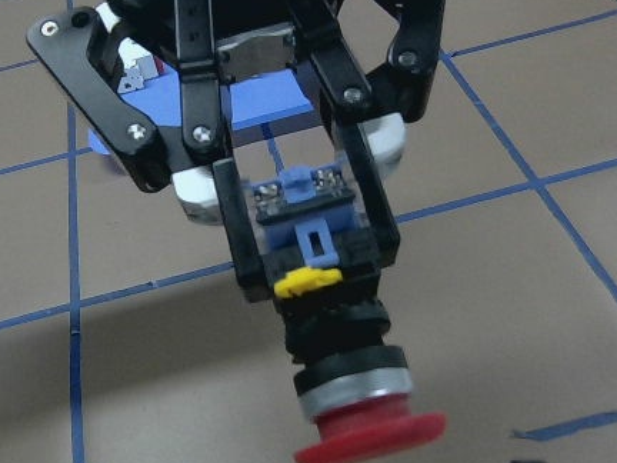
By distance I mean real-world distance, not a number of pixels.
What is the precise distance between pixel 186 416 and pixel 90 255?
22.8 cm

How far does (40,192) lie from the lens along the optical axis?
762mm

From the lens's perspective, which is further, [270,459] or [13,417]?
[13,417]

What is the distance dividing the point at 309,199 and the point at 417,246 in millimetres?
485

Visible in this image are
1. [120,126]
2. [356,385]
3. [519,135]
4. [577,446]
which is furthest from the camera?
[519,135]

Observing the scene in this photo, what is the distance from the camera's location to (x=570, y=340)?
56.4 centimetres

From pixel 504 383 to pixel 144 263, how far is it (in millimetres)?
361

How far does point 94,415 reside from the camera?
22.09 inches

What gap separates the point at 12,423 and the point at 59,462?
65mm

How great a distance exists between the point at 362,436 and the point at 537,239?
0.524 m

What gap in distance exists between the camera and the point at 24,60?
965 millimetres

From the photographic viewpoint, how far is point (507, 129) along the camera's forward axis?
743mm

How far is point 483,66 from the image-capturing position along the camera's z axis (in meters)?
0.823

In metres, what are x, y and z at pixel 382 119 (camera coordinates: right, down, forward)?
(0.021, -0.033, 0.195)

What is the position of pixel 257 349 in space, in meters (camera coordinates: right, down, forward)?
(-0.045, 0.106, 0.588)

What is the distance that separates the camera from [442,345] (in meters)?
0.573

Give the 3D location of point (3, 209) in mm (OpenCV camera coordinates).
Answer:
(-357, -26, 750)

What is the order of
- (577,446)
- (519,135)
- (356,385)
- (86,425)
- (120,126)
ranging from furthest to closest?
(519,135), (86,425), (577,446), (120,126), (356,385)

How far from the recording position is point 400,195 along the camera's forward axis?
695 mm

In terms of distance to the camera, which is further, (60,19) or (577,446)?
(577,446)

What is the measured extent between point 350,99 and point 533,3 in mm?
808

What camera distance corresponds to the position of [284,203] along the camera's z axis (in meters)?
0.176

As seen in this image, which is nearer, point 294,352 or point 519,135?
point 294,352
